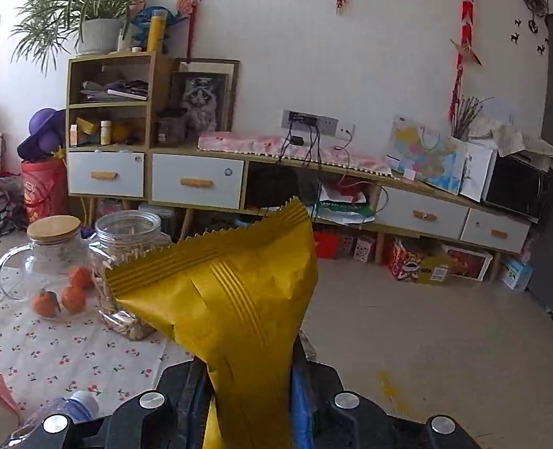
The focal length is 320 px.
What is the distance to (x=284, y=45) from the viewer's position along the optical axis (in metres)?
1.314

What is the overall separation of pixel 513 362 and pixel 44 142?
2148 mm

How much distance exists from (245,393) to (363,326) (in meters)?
0.997

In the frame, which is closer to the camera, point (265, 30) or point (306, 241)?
point (306, 241)

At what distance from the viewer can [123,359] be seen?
1.107 ft

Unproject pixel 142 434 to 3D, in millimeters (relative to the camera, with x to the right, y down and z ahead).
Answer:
(-30, 47, 56)

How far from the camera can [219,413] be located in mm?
85

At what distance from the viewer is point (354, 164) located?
1.265 m

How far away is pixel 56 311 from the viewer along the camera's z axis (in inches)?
14.65

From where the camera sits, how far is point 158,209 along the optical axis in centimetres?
126.9

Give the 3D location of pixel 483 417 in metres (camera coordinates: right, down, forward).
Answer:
(0.598, 0.511, 0.637)

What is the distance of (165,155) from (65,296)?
89.1 cm

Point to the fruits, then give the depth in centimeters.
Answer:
[65, 294], 38.2 centimeters

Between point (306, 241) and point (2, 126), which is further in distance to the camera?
point (2, 126)

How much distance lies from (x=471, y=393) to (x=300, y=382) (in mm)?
972

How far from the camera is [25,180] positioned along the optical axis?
1.174 metres

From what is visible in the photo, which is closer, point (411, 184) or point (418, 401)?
point (418, 401)

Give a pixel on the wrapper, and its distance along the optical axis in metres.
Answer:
[236, 317], 0.091 metres

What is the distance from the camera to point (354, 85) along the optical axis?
4.544 feet
